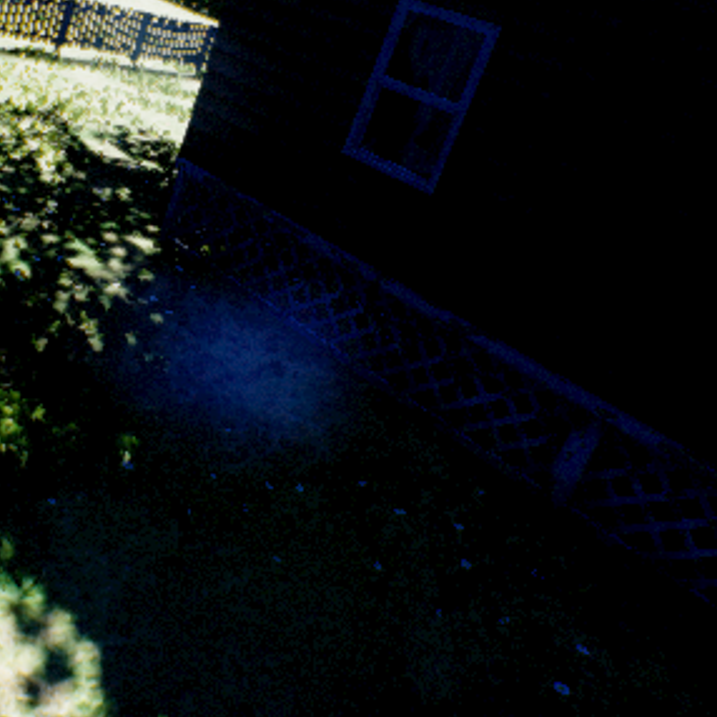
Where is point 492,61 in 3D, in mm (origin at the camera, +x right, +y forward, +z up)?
(1153, 6982, 2595)

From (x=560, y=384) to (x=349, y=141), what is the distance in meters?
2.88

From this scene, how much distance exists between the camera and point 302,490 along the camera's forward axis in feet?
20.3

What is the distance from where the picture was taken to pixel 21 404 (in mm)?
5570

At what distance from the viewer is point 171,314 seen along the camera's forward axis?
7834 mm

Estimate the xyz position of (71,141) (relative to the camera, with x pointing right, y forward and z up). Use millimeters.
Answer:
(-4417, 11526, 3323)

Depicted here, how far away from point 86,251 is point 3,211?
113 cm

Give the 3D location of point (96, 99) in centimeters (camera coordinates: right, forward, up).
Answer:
(-509, 1452, 505)

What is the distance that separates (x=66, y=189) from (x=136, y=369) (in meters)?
4.16

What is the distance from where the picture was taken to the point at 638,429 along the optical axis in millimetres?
6950

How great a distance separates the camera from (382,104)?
11714mm

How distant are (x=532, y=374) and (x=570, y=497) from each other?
110 cm

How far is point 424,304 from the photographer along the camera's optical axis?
7645 millimetres

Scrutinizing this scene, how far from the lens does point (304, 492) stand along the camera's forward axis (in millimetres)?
6253

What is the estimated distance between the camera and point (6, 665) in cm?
398

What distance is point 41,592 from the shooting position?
14.5 ft
